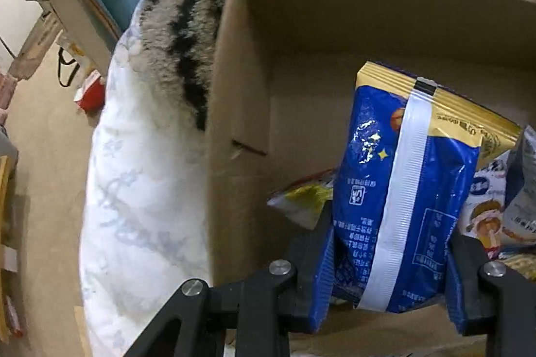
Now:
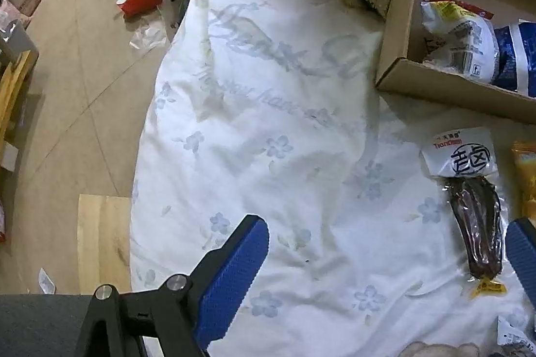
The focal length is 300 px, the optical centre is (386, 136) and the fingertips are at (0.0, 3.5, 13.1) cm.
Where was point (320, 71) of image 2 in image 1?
[202, 263]
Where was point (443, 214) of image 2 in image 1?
out of view
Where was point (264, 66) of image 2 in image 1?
[150, 263]
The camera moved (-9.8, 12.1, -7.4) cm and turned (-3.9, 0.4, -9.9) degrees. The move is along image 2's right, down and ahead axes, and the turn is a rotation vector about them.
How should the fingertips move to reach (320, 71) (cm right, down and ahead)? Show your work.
Same point in image 1: (202, 263)
Lens distortion: too large to triangulate
Estimated depth ≈ 26.2 cm
Right of the camera ≈ -5.9 cm
Down from the camera ≈ -5.9 cm
Offset = (right, down, depth) - fingertips = (-5.9, -5.9, 26.2) - (0.0, 3.5, 13.1) = (-5.9, -9.4, 13.1) cm
Between the fingers? no
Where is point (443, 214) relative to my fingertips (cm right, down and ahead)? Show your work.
Same point in image 1: out of view, so can't triangulate
Estimated depth ≈ 23.6 cm
Right of the camera ≈ 4.7 cm
Down from the camera ≈ 6.4 cm
Offset = (right, down, depth) - fingertips = (4.7, 6.4, 23.6) - (0.0, 3.5, 13.1) = (4.7, 2.9, 10.5) cm
Between the fingers? no
